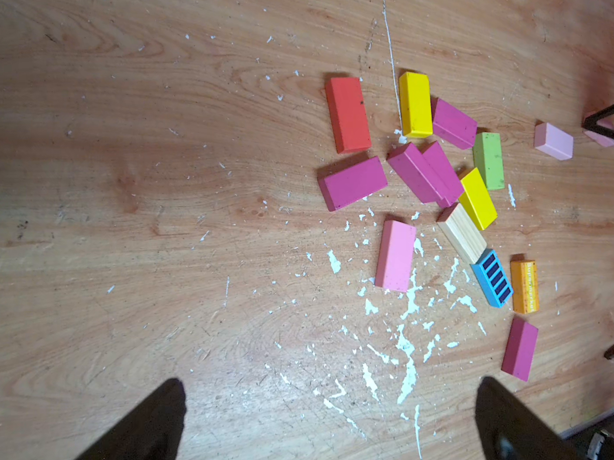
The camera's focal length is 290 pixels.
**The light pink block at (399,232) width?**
Roughly 3.2 cm

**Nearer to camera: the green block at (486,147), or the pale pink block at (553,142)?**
The green block

